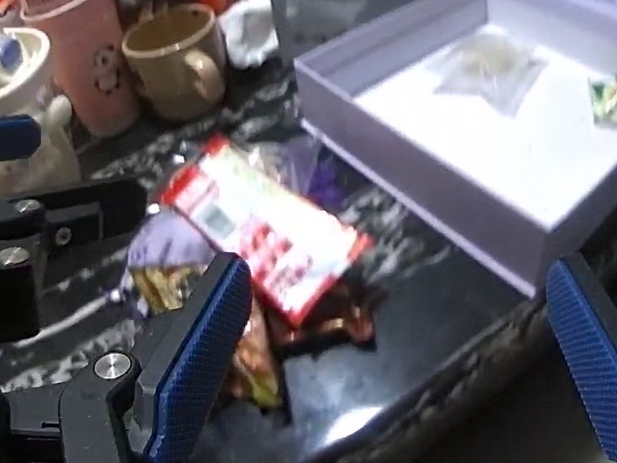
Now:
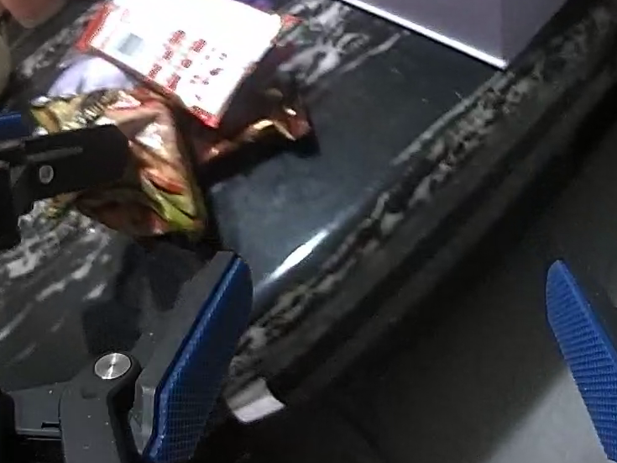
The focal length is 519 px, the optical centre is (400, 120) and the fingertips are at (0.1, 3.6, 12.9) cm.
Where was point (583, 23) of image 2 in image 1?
[603, 252]
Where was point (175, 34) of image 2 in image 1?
[262, 226]
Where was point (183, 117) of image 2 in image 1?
[268, 306]
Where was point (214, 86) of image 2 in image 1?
[297, 288]
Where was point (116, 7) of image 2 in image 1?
[202, 174]
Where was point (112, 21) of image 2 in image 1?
[198, 187]
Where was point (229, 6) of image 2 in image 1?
[312, 213]
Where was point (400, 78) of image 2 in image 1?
[448, 293]
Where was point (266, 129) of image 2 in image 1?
[337, 329]
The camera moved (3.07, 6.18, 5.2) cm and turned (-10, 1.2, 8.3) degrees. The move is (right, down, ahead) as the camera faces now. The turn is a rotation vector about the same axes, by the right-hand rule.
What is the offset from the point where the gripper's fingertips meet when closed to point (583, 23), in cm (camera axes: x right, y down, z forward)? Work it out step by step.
Same point in image 1: (603, 252)
Lens distortion: too large to triangulate
Estimated depth ~ 25.4 cm
Right of the camera ~ 9.5 cm
Down from the camera ~ -5.1 cm
Offset = (right, down, depth) - fingertips = (9.5, -5.1, 25.4) - (0.1, 3.6, 12.9) = (9.4, -8.7, 12.5) cm
Between the fingers? no
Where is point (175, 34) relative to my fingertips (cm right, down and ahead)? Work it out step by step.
Same point in image 1: (262, 226)
Lens distortion: too large to triangulate
Estimated depth ~ 22.7 cm
Right of the camera ~ -10.7 cm
Down from the camera ~ -4.1 cm
Offset = (right, down, depth) - fingertips = (-10.7, -4.1, 22.7) - (0.1, 3.6, 12.9) = (-10.8, -7.7, 9.8) cm
Between the fingers? no
